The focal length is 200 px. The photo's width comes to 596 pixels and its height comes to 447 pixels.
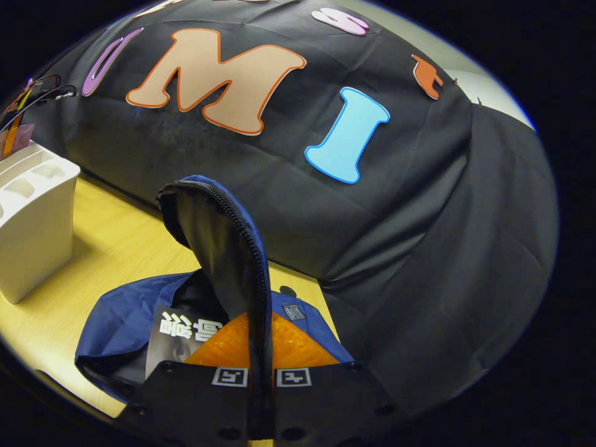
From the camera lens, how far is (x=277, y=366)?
0.231 feet

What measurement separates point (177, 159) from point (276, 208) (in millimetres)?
295

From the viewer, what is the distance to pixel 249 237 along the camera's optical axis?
0.100 meters

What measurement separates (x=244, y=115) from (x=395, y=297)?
0.829 meters

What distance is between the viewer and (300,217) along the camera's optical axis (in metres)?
0.531

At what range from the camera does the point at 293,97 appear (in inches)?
15.16

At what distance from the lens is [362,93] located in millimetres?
412

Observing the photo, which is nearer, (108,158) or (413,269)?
(108,158)

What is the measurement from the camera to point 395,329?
0.588 meters

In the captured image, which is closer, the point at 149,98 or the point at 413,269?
the point at 149,98

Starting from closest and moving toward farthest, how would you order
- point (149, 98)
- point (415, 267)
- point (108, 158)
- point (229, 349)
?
point (229, 349) < point (149, 98) < point (108, 158) < point (415, 267)

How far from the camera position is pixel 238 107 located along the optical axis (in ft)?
1.206

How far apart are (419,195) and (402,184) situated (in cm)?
9.5

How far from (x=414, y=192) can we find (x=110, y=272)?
825 mm

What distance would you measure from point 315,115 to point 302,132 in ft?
0.206

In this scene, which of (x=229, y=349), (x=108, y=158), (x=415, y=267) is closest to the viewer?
(x=229, y=349)

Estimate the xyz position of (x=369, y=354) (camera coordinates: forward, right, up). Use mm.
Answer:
(611, 327, -595)

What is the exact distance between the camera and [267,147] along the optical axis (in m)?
0.435

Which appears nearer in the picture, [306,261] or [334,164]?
[334,164]

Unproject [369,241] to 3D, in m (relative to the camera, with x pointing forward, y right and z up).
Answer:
(0.612, 0.234, -0.064)

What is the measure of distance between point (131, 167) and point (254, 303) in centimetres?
55.1

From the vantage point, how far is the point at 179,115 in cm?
34.2

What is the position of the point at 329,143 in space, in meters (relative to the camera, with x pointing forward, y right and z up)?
(0.457, 0.087, 0.226)
